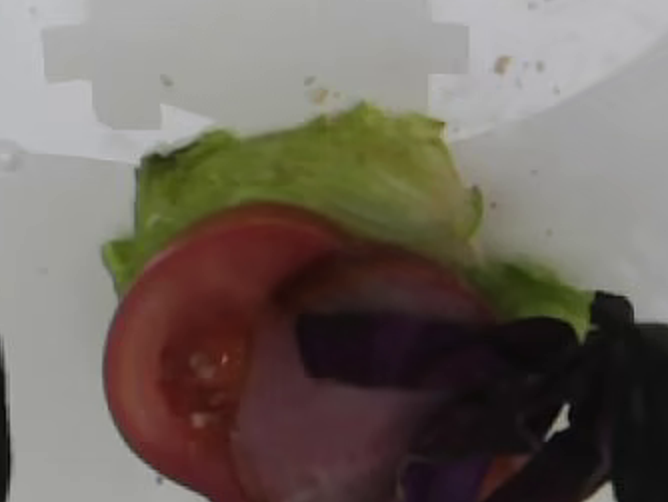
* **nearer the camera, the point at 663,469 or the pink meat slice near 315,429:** the point at 663,469
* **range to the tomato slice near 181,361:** 19.4 cm
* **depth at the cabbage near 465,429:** 18.0 cm
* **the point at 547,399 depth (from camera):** 17.1 cm
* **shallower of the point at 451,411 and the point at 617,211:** the point at 451,411
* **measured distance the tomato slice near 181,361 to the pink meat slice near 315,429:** 3.0 cm
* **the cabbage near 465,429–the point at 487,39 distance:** 7.9 cm
